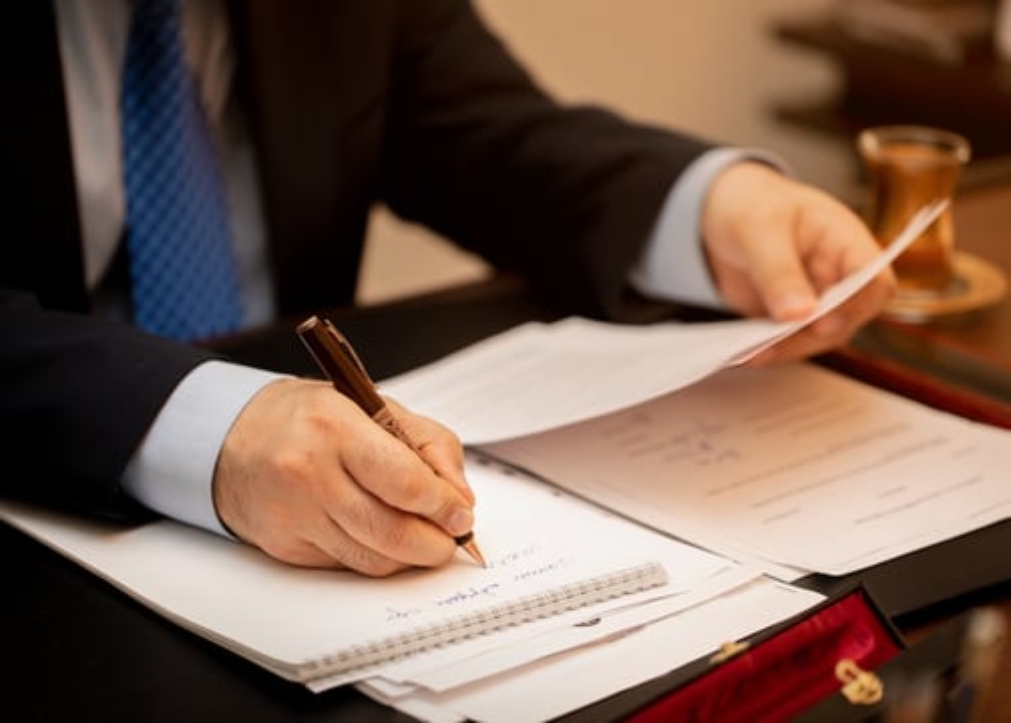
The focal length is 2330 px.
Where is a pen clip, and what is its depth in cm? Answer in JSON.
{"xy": [344, 346], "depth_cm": 96.9}
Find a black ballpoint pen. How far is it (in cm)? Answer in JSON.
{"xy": [360, 388], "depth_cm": 96.8}
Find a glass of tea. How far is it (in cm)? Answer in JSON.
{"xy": [907, 191], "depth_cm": 125.8}
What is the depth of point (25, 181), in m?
1.214
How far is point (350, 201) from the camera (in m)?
1.423
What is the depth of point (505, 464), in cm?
106.8
